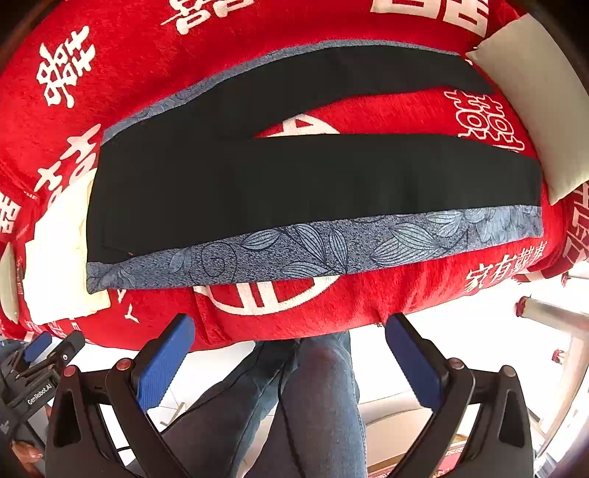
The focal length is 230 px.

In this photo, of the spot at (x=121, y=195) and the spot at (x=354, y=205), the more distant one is the spot at (x=121, y=195).
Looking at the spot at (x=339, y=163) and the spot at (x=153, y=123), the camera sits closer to the spot at (x=339, y=163).
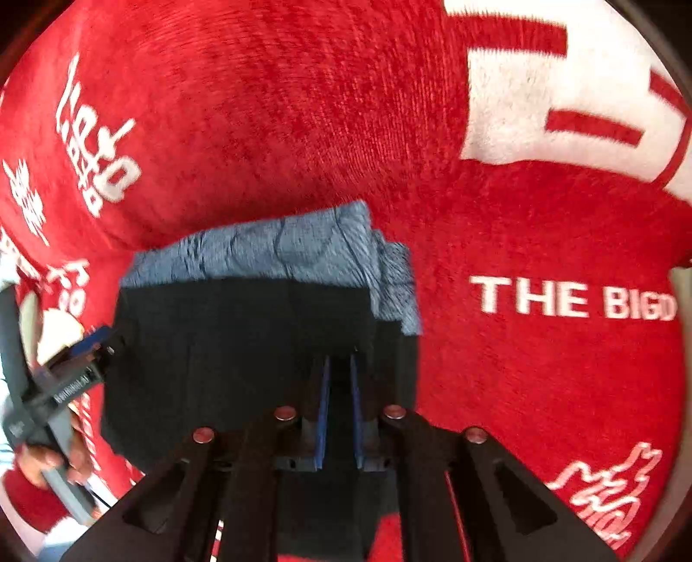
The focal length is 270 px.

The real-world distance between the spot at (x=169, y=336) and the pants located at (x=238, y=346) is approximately 7 centimeters.
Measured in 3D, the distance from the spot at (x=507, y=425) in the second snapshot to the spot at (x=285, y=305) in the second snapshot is 16 centimeters.
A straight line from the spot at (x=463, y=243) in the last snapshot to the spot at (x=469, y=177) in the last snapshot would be 5 centimeters long.
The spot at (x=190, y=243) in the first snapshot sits 28 centimeters from the camera.
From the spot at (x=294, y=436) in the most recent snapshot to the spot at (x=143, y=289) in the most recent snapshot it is 19 centimeters.
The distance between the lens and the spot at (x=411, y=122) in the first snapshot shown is 25 centimeters.
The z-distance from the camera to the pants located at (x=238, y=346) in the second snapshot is 15 centimeters.
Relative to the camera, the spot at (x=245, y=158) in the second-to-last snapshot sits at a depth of 26 centimeters.
